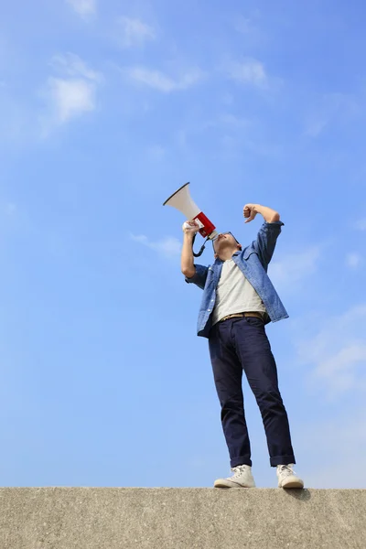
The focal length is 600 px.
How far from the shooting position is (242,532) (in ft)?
12.3

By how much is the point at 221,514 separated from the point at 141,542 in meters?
0.54

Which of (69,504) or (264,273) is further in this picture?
(264,273)

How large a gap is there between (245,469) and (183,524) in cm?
72

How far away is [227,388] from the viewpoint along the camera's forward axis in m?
4.65

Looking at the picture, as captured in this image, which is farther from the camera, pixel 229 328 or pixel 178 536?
pixel 229 328

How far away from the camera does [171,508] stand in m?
3.83

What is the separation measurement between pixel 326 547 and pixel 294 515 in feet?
0.86

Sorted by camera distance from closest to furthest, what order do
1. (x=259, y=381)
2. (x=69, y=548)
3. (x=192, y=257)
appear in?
(x=69, y=548)
(x=259, y=381)
(x=192, y=257)

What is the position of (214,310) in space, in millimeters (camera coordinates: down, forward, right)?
(295, 4875, 257)

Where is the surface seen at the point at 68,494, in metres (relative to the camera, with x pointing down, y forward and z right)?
(1.43, 3.90, -0.75)

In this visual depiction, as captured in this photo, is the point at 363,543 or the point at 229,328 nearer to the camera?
the point at 363,543

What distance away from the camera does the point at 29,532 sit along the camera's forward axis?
3740mm

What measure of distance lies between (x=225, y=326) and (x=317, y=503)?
4.78 feet

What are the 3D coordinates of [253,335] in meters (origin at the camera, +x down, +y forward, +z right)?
(0.46, 4.55, 0.54)

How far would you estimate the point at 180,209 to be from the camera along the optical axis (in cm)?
530

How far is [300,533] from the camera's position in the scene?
3762 mm

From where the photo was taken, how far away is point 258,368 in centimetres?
440

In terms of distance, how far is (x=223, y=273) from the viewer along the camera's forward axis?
505cm

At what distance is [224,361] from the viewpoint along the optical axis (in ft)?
15.5

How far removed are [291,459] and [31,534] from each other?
1.78 m

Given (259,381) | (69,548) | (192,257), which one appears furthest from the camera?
(192,257)

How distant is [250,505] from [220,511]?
0.20 metres
